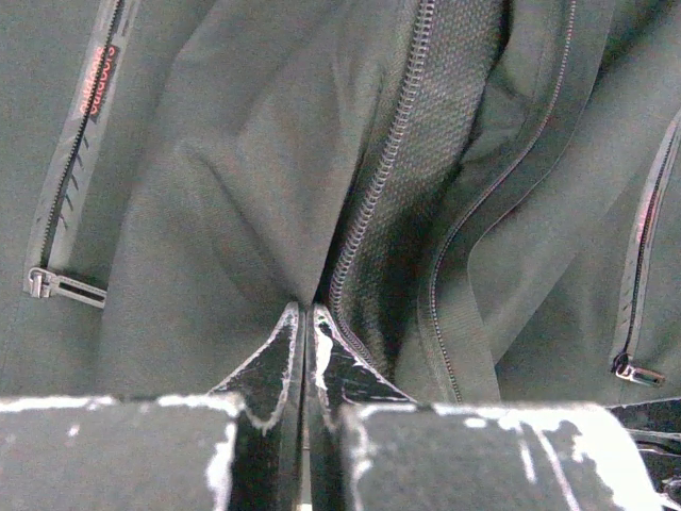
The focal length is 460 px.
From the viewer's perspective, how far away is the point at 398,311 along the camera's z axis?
0.578 ft

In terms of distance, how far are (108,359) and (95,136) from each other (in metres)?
0.09

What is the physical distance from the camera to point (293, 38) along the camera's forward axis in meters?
0.18

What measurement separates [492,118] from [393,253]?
6.5cm

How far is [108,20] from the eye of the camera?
18.3cm

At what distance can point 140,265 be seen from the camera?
174mm

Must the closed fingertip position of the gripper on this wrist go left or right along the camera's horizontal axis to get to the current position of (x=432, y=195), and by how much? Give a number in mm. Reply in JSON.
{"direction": "right", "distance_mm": 45}

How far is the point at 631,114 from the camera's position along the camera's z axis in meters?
0.21

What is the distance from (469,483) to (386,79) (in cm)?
14.0

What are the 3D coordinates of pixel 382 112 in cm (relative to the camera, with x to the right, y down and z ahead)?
(1.4, -4.7, 15.4)

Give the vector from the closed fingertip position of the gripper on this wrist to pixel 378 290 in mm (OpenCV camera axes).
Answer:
(24, -7, 19)

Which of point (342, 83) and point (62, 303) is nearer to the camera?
point (342, 83)

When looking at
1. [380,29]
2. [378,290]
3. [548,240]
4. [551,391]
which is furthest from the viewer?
[551,391]

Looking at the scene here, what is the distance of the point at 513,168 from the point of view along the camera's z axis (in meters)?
0.18

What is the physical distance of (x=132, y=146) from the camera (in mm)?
189

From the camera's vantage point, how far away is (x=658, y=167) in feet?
0.84

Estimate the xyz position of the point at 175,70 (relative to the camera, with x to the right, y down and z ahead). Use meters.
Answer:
(-0.067, -0.075, 0.182)

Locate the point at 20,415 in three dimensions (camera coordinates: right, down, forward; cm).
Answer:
(-2.3, 1.2, 3.2)

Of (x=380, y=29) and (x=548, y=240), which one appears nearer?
(x=380, y=29)

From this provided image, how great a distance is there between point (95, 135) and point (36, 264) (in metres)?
0.06

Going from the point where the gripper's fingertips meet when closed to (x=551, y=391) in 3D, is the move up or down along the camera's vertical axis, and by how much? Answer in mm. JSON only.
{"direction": "down", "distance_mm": 52}

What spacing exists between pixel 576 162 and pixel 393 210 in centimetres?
9.6

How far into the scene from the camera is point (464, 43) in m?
0.16

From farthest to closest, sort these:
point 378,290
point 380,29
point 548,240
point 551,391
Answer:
point 551,391
point 548,240
point 378,290
point 380,29

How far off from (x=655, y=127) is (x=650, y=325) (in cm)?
10.9

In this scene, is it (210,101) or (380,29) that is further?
(210,101)

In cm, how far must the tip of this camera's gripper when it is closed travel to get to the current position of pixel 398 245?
4.4
